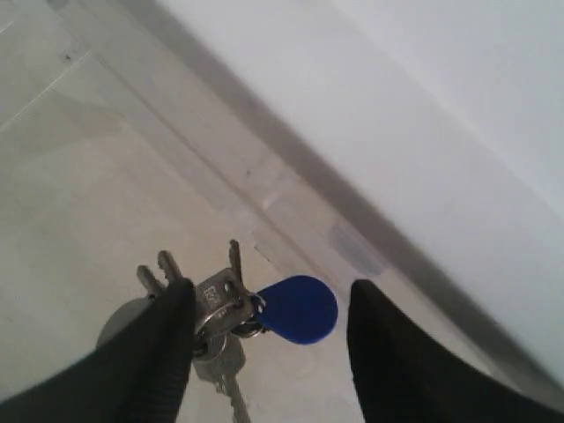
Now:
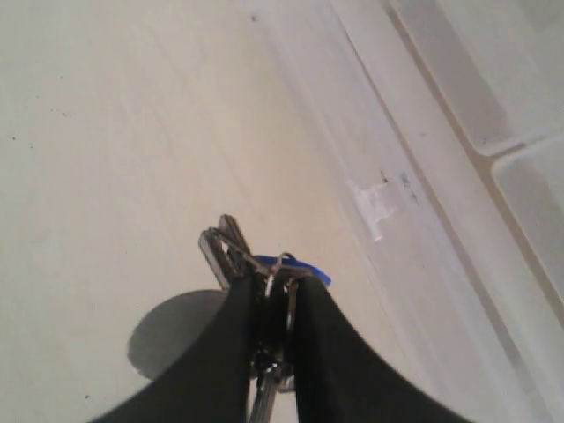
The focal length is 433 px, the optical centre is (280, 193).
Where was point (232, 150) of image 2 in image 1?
[103, 198]
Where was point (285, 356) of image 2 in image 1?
moved
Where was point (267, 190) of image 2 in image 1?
[153, 226]
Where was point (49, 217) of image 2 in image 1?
out of view
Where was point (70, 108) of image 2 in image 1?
out of view
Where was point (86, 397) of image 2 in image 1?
out of view
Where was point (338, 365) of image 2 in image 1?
on the gripper
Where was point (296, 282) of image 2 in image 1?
on the gripper
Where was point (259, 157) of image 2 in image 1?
[134, 195]
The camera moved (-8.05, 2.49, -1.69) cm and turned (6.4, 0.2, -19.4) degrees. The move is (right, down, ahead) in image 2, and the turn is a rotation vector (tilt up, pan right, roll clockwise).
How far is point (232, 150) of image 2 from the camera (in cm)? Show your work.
In image 1: (103, 198)
Lens distortion: small
With the camera's turn undone = (103, 198) rotated by (-6.4, -0.2, 19.4) degrees = (102, 186)
Disparity in x = 102 - 232 = -130 px
Pixels from centre = 102 - 280 = -178 px
Depth = (focal length * move right - pixels from centre * move ahead) / disparity = (433 * (-8.05) - (-178) * (-1.69)) / (-130) = (-3485.65 - 300.82) / (-130) = -3786.47 / (-130) = 29.1 cm
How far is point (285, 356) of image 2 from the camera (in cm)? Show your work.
In image 1: it moved, so can't triangulate
Depth ≈ 11.2 cm
